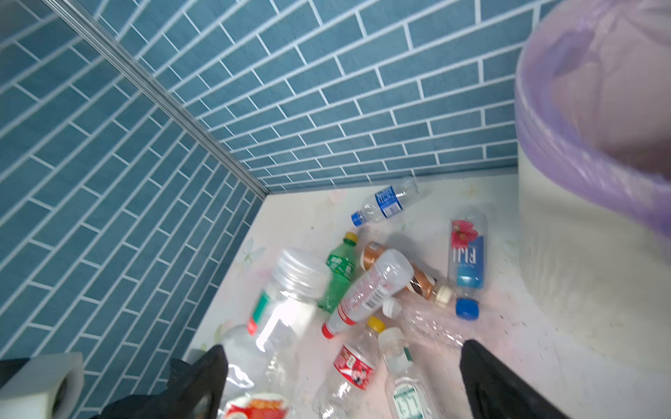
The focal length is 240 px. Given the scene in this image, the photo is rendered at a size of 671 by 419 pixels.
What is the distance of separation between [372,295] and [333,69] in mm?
385

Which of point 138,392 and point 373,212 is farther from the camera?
point 138,392

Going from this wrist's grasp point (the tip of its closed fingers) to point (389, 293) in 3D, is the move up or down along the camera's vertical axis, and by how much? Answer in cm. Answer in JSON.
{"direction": "down", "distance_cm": 5.9}

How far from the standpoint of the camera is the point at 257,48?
450 mm

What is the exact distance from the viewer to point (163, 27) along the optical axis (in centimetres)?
47.3

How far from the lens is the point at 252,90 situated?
53.7cm

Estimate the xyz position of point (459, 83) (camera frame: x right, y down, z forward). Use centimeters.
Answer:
(19.8, -21.3, 39.5)

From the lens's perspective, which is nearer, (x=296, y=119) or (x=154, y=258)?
(x=296, y=119)

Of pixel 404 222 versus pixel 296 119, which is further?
pixel 296 119

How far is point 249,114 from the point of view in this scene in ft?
1.965

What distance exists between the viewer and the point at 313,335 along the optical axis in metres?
0.483

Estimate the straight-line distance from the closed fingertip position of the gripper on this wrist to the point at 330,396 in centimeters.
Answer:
33.8

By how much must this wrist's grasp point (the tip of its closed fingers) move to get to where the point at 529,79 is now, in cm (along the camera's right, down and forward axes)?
(14.1, -14.8, 8.1)

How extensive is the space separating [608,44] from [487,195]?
268mm

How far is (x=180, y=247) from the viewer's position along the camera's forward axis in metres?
0.671

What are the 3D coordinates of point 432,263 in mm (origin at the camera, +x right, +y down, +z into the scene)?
(171, 77, 448)

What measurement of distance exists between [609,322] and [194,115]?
0.884m

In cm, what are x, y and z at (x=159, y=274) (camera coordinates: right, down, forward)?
(-48.6, 13.6, 62.8)

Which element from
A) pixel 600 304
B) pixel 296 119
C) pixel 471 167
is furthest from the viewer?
pixel 296 119

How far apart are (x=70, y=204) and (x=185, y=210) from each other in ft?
0.723

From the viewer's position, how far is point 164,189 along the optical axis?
0.639 m

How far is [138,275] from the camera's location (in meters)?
0.591

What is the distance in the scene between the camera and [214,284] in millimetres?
750

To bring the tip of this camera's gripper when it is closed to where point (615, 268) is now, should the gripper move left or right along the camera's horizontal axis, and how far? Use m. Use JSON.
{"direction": "right", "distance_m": 0.196}

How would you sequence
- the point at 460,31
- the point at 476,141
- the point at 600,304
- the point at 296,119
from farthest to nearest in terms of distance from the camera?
the point at 296,119, the point at 476,141, the point at 460,31, the point at 600,304

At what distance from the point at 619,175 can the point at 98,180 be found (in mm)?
805

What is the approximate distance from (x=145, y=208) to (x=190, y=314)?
30.6 centimetres
